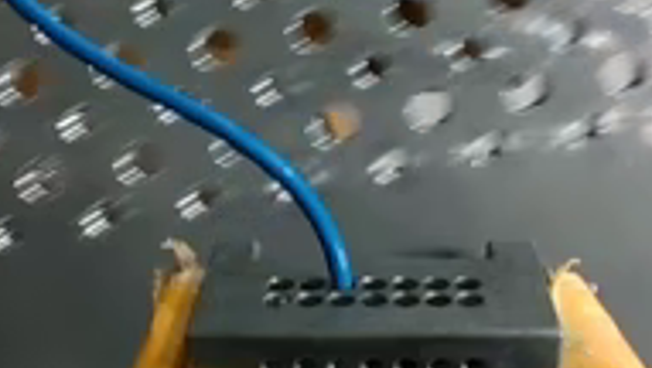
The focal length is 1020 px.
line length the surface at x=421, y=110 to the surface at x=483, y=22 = 2.2 cm
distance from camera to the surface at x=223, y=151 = 20.8 cm
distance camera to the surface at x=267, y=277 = 11.9 cm
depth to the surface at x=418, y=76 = 20.5 cm
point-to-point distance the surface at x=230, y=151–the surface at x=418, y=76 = 4.1 cm
